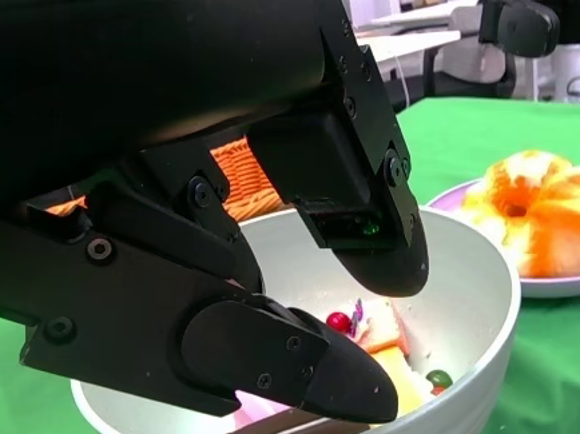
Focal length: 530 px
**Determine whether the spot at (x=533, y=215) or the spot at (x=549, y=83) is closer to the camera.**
the spot at (x=533, y=215)

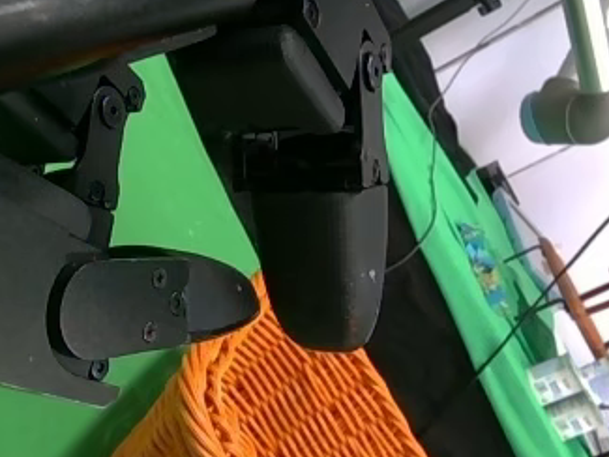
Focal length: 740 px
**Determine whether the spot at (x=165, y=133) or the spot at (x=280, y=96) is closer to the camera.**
the spot at (x=280, y=96)

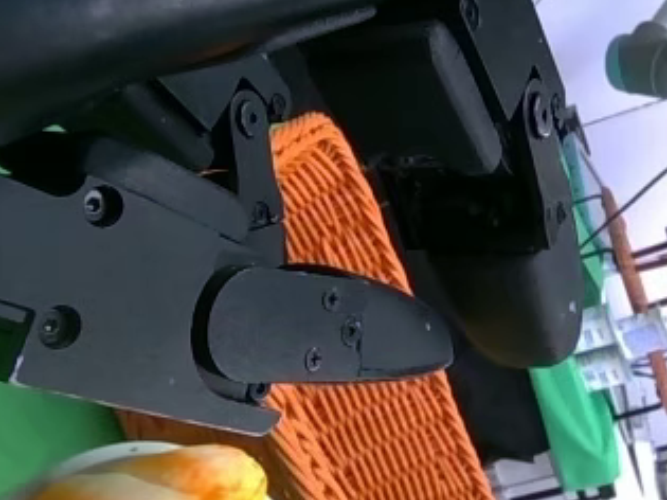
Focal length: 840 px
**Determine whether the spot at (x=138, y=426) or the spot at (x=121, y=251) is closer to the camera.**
the spot at (x=121, y=251)

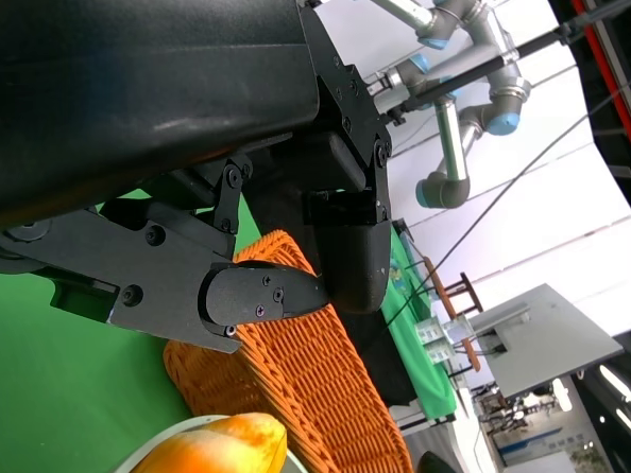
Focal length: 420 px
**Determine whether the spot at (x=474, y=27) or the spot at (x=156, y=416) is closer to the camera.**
the spot at (x=156, y=416)

